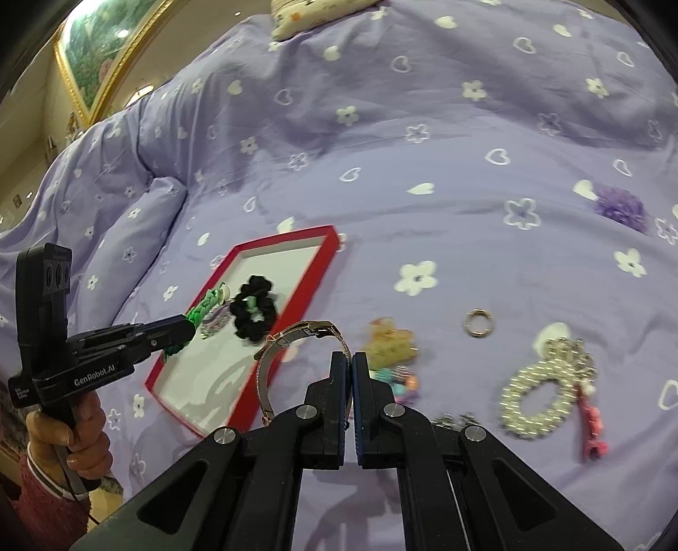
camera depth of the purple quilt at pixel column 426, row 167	0.363 m.
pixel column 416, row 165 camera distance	0.373 m.
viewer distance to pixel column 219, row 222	0.568 m.
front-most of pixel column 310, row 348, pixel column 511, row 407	Pixel column 511, row 407.
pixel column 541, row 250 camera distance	0.204 m.
